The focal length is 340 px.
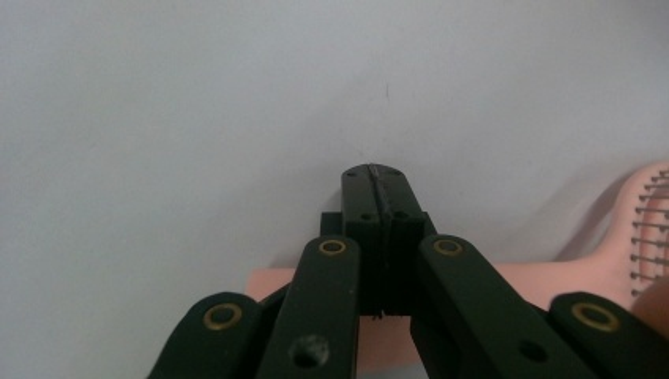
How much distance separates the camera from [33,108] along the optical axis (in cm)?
10.9

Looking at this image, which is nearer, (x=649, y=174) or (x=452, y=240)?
(x=452, y=240)

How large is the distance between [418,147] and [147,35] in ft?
0.319

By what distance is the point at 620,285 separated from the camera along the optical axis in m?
0.102

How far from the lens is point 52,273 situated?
0.109 meters

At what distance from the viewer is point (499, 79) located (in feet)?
0.389

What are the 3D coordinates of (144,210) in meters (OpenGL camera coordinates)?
(-0.062, -0.007, -0.111)

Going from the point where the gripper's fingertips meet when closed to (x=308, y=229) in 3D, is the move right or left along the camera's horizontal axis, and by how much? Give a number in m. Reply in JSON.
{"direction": "left", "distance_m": 0.019}

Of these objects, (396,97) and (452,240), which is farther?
(396,97)

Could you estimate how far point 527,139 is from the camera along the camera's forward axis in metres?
0.119

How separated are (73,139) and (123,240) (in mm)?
36

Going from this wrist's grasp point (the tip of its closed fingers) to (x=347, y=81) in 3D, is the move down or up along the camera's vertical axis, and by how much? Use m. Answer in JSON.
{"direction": "up", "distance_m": 0.039}

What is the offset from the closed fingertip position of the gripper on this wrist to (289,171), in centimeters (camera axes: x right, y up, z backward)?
(-2.5, 0.8, -0.2)

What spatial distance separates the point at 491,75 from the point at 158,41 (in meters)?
0.113

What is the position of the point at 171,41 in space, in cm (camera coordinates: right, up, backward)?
(-5.4, 4.9, -11.2)

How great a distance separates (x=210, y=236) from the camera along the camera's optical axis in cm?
11.2

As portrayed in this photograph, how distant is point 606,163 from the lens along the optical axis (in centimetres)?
12.1

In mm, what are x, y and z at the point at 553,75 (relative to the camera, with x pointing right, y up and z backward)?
(77, 41, -120)

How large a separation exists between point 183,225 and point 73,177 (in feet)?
0.126

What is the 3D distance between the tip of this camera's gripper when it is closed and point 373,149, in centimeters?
1.6

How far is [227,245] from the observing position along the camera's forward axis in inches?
4.42

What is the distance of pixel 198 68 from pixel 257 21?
0.083 ft

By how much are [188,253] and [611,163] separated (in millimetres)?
149

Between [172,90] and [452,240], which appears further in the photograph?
[172,90]

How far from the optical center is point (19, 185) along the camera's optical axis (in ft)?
0.356
